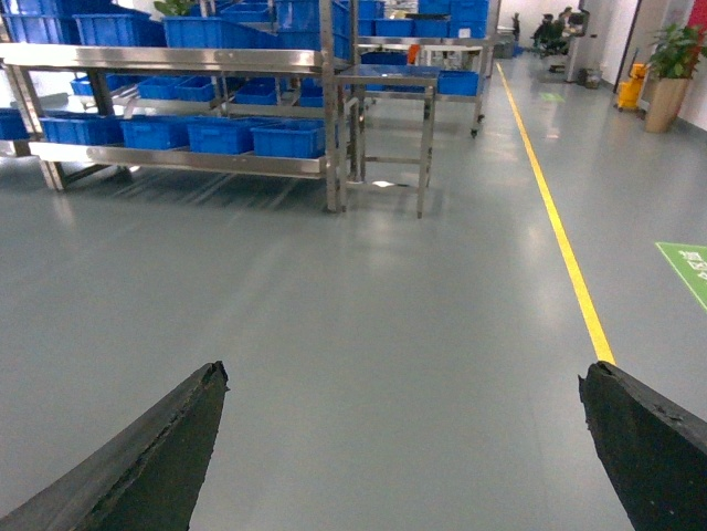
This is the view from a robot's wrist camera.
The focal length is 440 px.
Tell me the distance from the viewpoint to the spot at (126, 40). Give it in feet. 8
What's the z-distance of the spot at (340, 103) from the camera? Give it in feet. 8
Camera distance of the spot at (199, 145)? Give it in feet. 8
